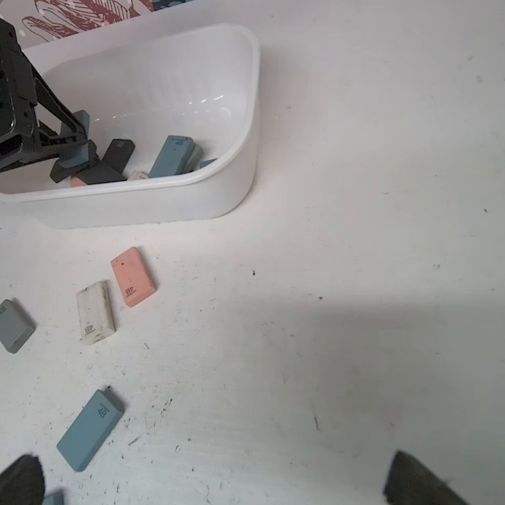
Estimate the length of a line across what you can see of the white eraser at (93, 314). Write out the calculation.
True size ≈ 4.6 cm
Edges: (88, 286), (99, 340)
Size in the image = sqrt((99 - 88)^2 + (340 - 286)^2) = 55 px
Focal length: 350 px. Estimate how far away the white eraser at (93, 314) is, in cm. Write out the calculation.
Distance from the camera = focal length * true size / size in the image = 350 * 4.6 / 55 = 29.3 cm
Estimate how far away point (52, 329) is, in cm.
30.4
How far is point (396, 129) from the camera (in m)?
0.288
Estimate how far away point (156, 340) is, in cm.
27.0
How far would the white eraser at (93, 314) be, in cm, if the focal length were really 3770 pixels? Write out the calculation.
Distance from the camera = focal length * true size / size in the image = 3770 * 4.6 / 55 = 315.3 cm
